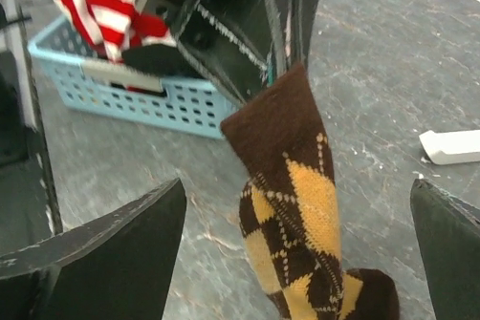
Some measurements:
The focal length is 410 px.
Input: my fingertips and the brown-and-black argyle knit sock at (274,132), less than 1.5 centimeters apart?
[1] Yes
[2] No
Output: 2
